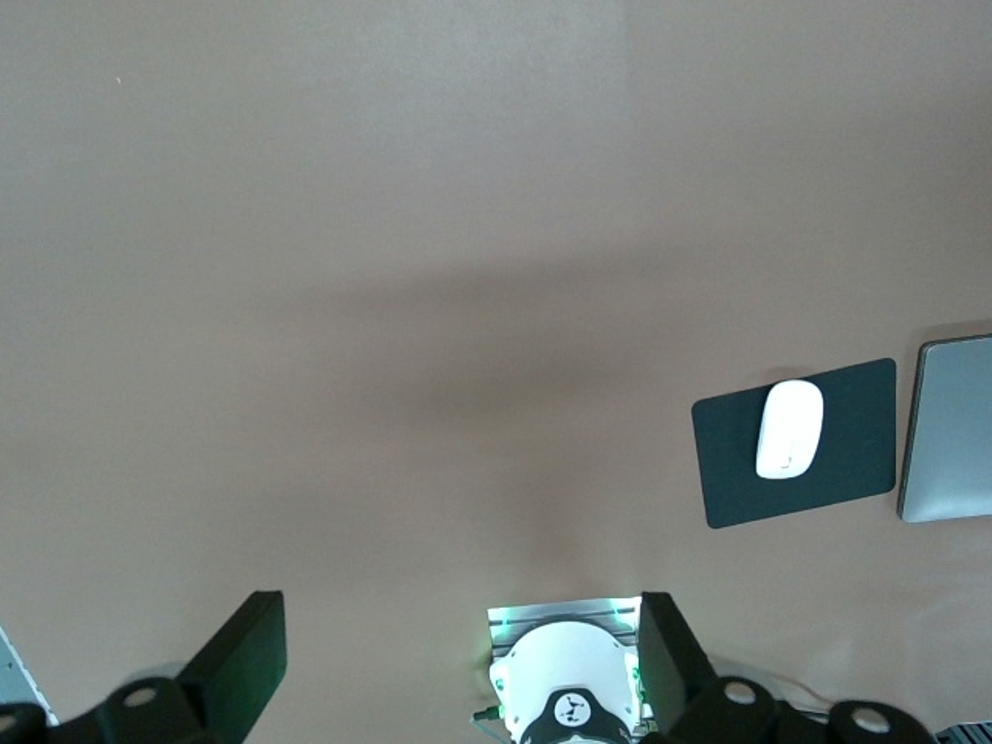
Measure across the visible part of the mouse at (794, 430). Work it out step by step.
Physical span ≈ 6.0 cm
Edge pixels: (761, 425), (819, 435)
Span in pixels = √((819 - 761)² + (435 - 425)²) = 59 px
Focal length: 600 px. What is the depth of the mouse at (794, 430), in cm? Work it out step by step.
Depth = focal length × physical span / span in pixels = 600 × 6.0 / 59 = 61.0 cm
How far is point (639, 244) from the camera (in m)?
0.544
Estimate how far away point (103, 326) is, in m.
0.568
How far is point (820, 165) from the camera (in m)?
0.519
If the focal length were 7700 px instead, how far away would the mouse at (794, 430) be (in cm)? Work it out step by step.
Depth = focal length × physical span / span in pixels = 7700 × 6.0 / 59 = 783.1 cm
